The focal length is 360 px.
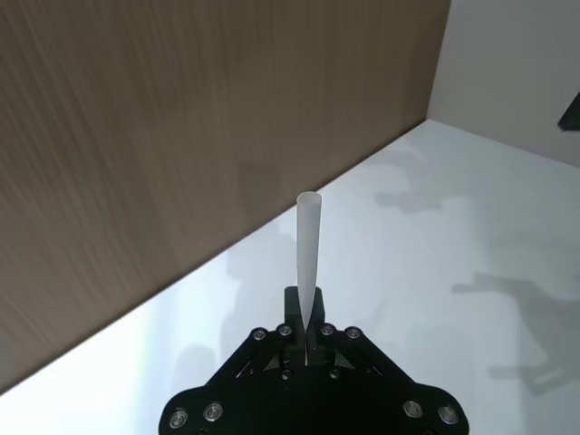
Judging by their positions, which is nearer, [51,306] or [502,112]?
[51,306]

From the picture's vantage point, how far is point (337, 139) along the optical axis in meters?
0.511

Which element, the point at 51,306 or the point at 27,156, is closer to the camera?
the point at 27,156

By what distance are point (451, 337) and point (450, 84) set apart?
461mm

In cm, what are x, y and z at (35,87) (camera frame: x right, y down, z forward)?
(-16.6, -8.6, 23.1)

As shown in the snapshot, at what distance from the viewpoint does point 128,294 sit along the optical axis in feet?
1.189

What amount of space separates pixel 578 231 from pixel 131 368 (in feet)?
1.845

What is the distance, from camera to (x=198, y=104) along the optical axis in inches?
12.74

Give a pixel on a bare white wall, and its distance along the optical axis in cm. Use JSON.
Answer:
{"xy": [517, 63], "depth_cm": 53.8}

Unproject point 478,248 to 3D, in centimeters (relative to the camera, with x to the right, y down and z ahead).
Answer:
(23.8, 3.7, 44.7)

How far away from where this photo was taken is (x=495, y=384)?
319 millimetres

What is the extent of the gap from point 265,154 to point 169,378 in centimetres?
25.7

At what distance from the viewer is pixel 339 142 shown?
517 mm

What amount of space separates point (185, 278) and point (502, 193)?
46.8 centimetres

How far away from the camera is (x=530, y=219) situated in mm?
485

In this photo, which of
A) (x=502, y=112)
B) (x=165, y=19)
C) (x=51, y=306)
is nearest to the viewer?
(x=165, y=19)

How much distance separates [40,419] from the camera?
1.031 feet

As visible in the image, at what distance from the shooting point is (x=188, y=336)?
0.370m
